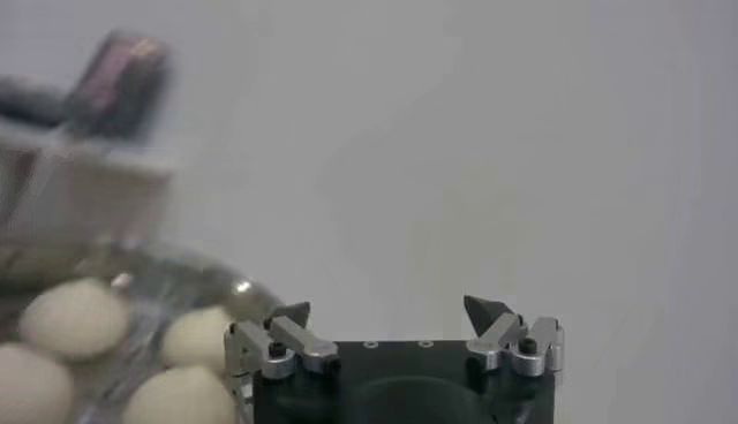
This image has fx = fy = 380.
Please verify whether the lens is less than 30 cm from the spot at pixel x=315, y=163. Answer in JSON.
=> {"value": false}
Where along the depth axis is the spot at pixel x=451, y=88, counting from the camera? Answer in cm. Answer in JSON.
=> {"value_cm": 60}
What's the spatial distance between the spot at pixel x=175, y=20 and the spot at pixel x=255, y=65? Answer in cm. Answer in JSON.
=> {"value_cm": 38}
